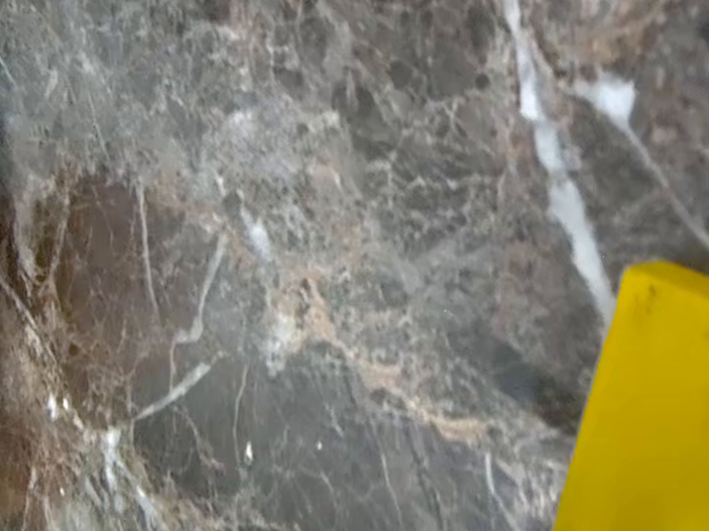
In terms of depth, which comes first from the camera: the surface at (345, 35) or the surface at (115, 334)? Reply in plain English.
Pretty sure it's the surface at (345, 35).
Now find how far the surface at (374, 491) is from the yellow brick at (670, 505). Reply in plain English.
About 7.6 centimeters apart.
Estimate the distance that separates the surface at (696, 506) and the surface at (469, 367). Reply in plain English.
They're about 5.2 centimeters apart.
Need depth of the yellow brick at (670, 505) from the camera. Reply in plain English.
Maybe 8.8 centimeters.
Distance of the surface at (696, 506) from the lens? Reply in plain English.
8.6 centimeters.
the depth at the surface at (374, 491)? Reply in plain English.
Depth: 15.2 centimeters.
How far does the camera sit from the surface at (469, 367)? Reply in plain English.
Around 13.1 centimeters.
